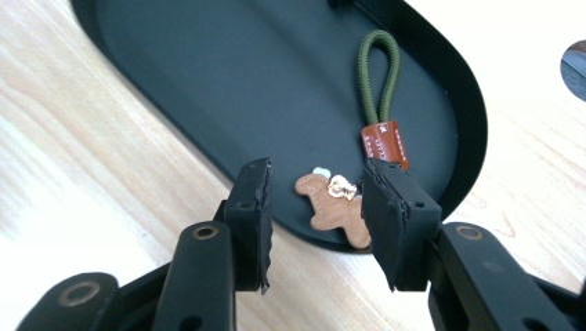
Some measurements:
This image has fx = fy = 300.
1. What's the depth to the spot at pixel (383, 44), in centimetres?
Close to 21.0 cm.
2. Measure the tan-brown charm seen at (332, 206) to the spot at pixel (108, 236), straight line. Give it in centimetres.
Roughly 14.6 cm.
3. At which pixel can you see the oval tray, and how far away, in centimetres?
(206, 76), 20.9 cm
